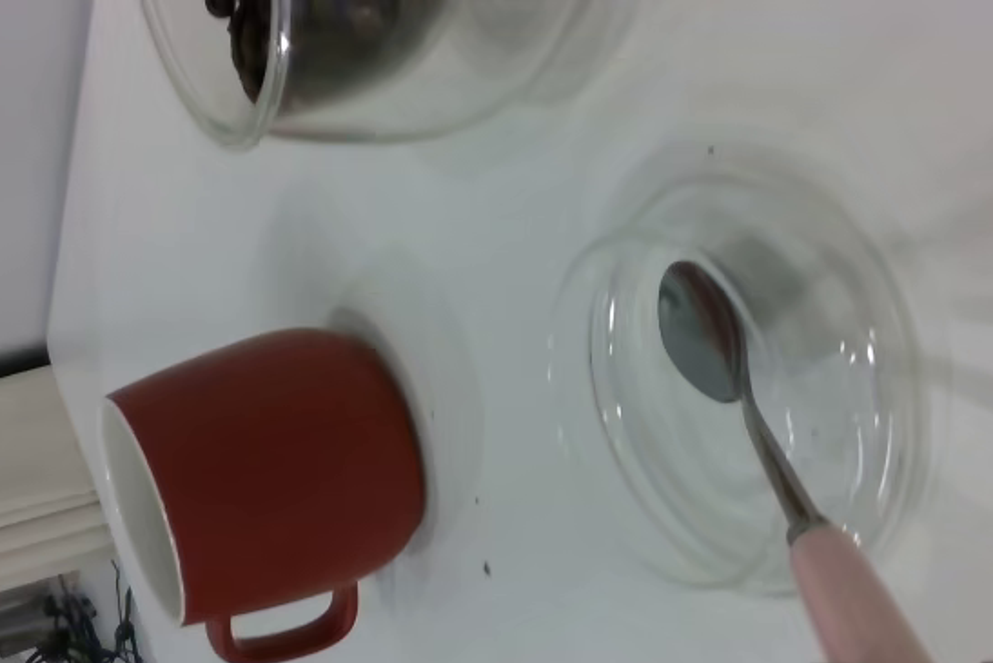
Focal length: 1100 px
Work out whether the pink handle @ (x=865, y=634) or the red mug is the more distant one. the red mug
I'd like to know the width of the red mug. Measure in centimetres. 10.9 cm
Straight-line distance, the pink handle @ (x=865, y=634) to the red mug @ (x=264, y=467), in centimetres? 24.0 cm
